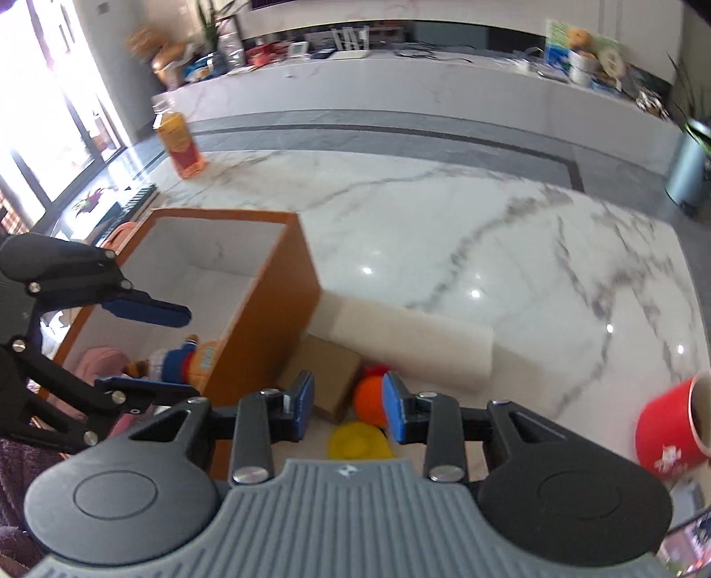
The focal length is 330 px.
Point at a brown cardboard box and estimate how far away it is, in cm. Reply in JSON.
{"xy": [327, 377], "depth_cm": 26.0}
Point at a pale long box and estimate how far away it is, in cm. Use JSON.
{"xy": [413, 344], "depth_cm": 28.2}
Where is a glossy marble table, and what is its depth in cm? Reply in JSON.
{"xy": [444, 231], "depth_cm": 40.1}
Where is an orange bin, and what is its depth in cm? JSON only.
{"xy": [266, 311], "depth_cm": 24.8}
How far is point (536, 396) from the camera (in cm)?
26.3
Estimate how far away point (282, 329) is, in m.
0.274
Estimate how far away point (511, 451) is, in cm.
6.1
